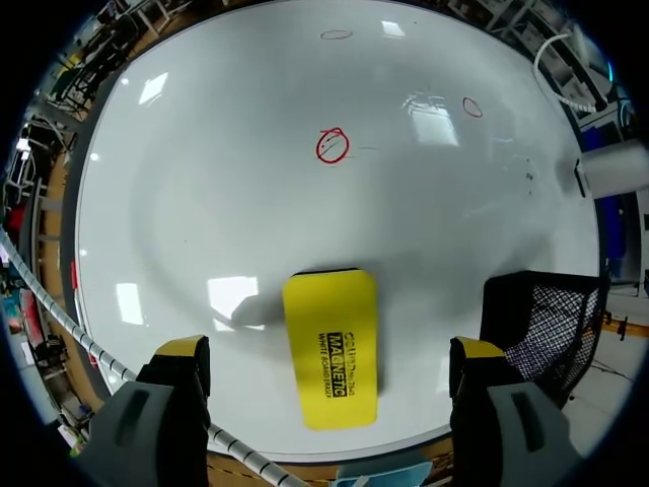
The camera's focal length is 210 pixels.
distant one of the spot at pixel x=196, y=374, the spot at pixel x=231, y=202: the spot at pixel x=231, y=202
3D dist the spot at pixel x=331, y=85 to the spot at pixel x=231, y=202: 12.4 cm
depth to the spot at pixel x=299, y=121: 13.8 cm
